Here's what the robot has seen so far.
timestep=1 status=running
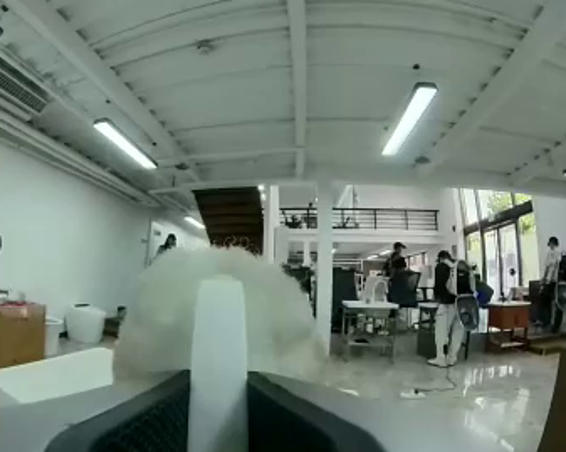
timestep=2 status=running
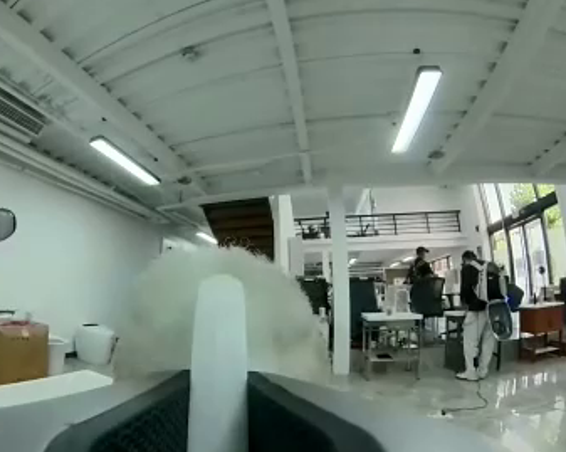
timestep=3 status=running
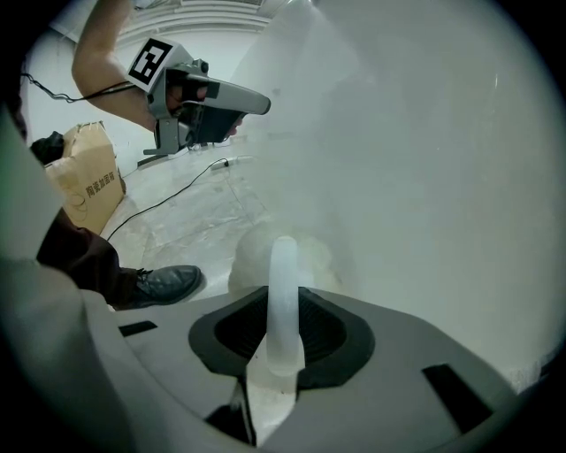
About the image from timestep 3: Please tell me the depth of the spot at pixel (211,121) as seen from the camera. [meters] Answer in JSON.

{"answer_m": 0.16}

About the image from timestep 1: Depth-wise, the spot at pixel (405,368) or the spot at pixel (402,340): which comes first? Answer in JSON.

{"answer": "spot at pixel (405,368)"}

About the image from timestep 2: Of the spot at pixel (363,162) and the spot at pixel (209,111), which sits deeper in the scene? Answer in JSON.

{"answer": "spot at pixel (363,162)"}

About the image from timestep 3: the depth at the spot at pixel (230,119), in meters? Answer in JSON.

{"answer_m": 0.16}

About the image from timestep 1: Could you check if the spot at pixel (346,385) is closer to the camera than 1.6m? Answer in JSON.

{"answer": false}

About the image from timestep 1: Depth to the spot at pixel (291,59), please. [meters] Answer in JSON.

{"answer_m": 2.06}

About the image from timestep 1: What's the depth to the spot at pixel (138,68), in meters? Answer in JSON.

{"answer_m": 1.91}

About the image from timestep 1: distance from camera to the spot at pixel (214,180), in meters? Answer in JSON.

{"answer_m": 4.18}

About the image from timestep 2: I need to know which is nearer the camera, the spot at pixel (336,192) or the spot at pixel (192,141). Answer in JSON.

{"answer": "spot at pixel (192,141)"}

